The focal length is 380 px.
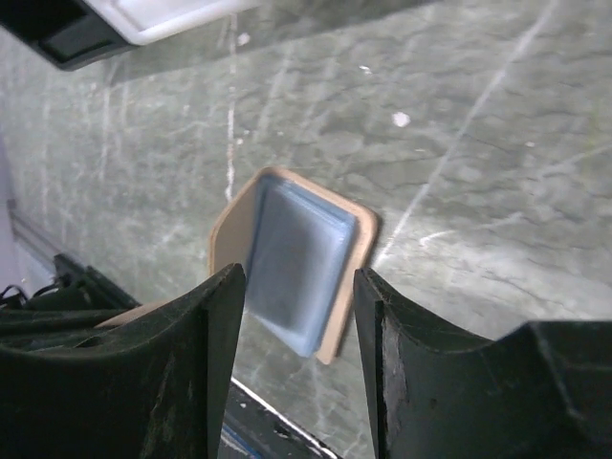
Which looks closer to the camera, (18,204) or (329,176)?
(329,176)

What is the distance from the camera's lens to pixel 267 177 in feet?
0.762

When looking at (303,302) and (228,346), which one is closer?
(228,346)

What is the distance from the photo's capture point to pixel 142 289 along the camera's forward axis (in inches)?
15.03

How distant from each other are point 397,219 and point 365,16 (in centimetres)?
9.6

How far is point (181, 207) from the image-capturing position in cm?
30.2

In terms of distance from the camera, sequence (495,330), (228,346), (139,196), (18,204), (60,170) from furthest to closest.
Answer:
(18,204), (60,170), (139,196), (495,330), (228,346)

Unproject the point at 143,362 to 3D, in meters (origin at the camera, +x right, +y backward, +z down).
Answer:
(-0.028, -0.061, 0.022)

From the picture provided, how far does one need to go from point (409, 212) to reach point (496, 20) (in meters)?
0.085

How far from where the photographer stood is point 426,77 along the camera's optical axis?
16.2cm

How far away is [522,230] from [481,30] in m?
0.081

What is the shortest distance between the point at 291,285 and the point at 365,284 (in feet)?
0.366

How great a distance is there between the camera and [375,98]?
17.9 cm

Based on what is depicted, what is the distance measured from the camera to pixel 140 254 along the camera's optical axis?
36.6cm

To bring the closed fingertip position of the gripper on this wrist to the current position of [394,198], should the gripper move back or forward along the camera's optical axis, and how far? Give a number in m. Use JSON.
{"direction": "forward", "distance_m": 0.036}

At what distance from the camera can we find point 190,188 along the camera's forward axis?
0.946ft

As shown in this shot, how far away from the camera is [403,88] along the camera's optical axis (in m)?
0.170

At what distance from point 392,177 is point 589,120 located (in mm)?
80

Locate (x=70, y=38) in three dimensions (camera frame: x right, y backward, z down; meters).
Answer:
(-0.176, -0.270, -0.136)

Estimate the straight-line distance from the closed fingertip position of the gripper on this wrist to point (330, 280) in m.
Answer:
0.058

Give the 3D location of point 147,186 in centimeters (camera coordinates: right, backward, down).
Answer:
(-14.4, -32.7, -3.5)

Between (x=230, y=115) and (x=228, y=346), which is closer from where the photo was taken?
(x=228, y=346)

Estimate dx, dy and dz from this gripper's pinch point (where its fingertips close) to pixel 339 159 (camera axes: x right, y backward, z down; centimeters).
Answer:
(1.7, -5.0, -5.3)

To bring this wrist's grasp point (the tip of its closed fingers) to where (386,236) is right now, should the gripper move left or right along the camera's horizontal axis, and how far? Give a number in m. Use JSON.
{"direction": "right", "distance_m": 0.041}

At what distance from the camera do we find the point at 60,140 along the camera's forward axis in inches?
16.61

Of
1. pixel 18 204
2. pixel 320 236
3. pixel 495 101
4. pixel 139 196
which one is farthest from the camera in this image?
pixel 18 204

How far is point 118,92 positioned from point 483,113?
300 mm
